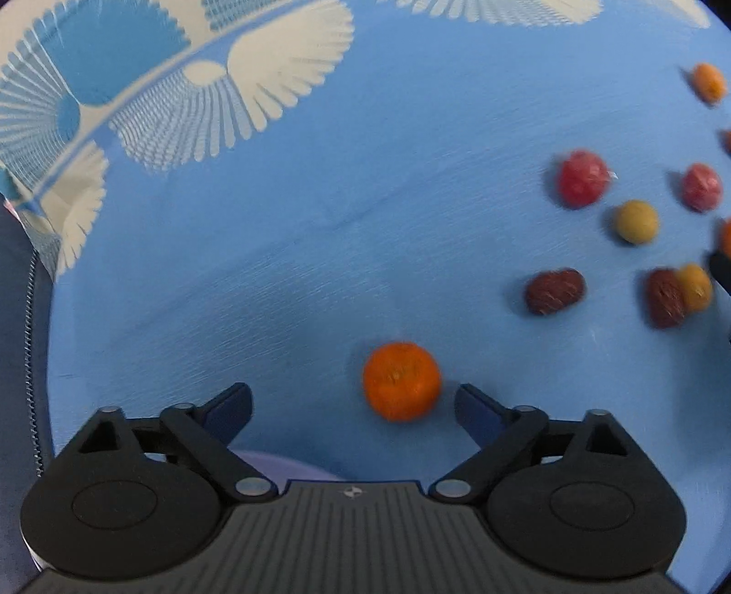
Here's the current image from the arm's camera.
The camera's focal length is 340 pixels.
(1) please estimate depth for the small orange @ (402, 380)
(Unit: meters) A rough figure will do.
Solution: From where the picture was taken, the small orange @ (402, 380) is about 0.14 m away.
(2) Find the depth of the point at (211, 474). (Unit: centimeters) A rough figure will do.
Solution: The distance from the camera to the point at (211, 474) is 6 cm.
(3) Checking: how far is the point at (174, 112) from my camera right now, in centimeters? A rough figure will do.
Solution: The depth of the point at (174, 112) is 26 cm.
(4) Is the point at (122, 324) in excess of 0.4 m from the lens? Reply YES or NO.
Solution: NO
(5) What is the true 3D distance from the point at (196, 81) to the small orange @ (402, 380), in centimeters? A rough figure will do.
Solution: The vector from the point at (196, 81) to the small orange @ (402, 380) has a length of 33 cm.
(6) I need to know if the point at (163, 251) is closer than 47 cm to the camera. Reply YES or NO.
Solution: YES
